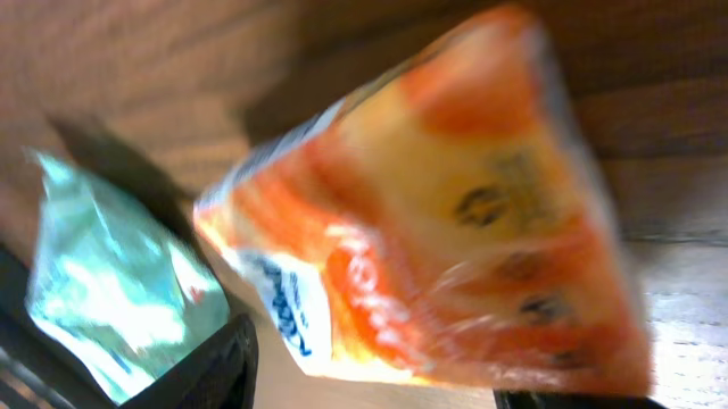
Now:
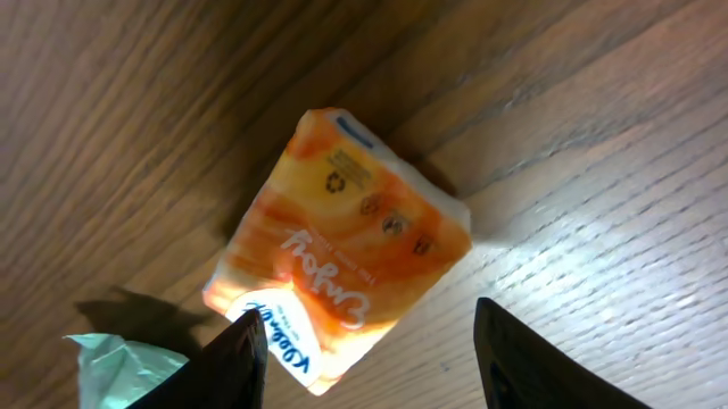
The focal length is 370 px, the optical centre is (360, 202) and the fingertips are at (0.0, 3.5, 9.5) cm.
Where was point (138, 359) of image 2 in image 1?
[105, 224]
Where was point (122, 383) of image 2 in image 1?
[84, 244]
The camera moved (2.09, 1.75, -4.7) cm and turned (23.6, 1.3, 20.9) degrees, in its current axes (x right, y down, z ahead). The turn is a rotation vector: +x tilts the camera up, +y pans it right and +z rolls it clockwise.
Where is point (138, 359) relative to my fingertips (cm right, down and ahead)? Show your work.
Match in image 1: (105, 224)
Lens distortion: small
With the camera's turn undone = (105, 224) rotated by (-23.6, -1.3, -20.9) degrees = (105, 506)
Disparity in y = 506 - 359 = 147 px
Pixels from centre = 506 - 202 = 304 px
Depth = (focal length * move down - pixels from centre * move ahead) / disparity = (370 * 1.75 - 304 * (-4.7)) / 147 = (647.5 - (-1428.8)) / 147 = 2076.3 / 147 = 14.1 cm
Right of the camera ~ -8.6 cm
Down from the camera ~ 6.1 cm
From the fingertips = (right, down, depth) - fingertips = (-8.6, 6.1, 14.1) - (0.0, 3.5, 9.5) = (-8.6, 2.6, 4.6) cm
Would closing now pinch that exact spot? no
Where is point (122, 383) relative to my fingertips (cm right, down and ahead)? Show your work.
Match in image 1: (84, 244)
Lens distortion: small
With the camera's turn undone = (84, 244) rotated by (-23.6, -1.3, -20.9) degrees = (81, 547)
Disparity in y = 547 - 383 = 164 px
Pixels from centre = 547 - 202 = 345 px
Depth = (focal length * move down - pixels from centre * move ahead) / disparity = (370 * 1.75 - 345 * (-4.7)) / 164 = (647.5 - (-1621.5)) / 164 = 2269 / 164 = 13.8 cm
Right of the camera = (x - centre x) * depth / focal length = (122 - 360) * 13.8 / 370 = -8.9 cm
Down from the camera = (y - centre y) * depth / focal length = (383 - 202) * 13.8 / 370 = 6.8 cm
From the fingertips = (right, down, depth) - fingertips = (-8.9, 6.8, 13.8) - (0.0, 3.5, 9.5) = (-8.9, 3.3, 4.3) cm
Would closing now pinch that exact spot? no
